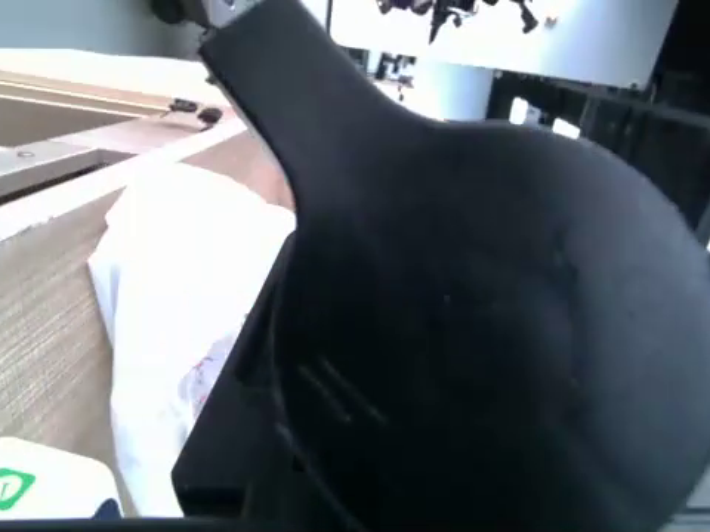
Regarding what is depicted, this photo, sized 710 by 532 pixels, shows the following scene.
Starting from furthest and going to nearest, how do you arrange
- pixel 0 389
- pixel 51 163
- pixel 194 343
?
pixel 51 163, pixel 194 343, pixel 0 389

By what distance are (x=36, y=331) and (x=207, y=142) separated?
26.2 cm

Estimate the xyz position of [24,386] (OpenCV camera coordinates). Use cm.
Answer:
(-15.9, 5.8, 23.2)

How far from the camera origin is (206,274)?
271mm

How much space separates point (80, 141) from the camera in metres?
0.453

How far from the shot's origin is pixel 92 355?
0.288m

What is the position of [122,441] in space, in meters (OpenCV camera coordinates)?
(-0.122, 0.092, 0.253)

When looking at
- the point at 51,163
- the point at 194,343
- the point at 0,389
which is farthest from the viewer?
the point at 51,163

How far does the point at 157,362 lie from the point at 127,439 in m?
0.042

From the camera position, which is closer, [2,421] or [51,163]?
[2,421]

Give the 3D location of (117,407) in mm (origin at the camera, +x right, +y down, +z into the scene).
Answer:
(-126, 75, 256)

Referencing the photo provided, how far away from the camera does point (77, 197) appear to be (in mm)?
260

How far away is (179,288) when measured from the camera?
26.6cm

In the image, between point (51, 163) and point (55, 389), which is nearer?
point (55, 389)

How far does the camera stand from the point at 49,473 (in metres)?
0.203

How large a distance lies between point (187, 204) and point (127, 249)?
0.139ft

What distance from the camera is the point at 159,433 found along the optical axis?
255mm

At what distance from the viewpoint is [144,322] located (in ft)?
0.869

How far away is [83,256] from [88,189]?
3.9 centimetres

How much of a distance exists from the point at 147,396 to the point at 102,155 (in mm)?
280

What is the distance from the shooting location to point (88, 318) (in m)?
0.277

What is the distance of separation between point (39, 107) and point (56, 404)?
1.968ft
